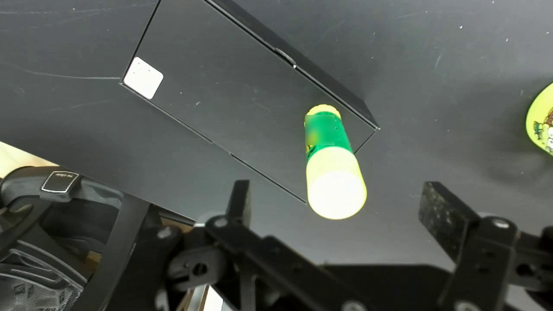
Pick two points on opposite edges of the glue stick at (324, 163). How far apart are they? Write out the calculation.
Actual span ~ 2.8 cm
Edge pixels: (306, 170), (353, 154)
Span in the image = sqrt((353 - 306)**2 + (170 - 154)**2) = 50 px
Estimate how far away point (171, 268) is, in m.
0.10
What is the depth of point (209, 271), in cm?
11.6
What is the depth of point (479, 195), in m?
0.38
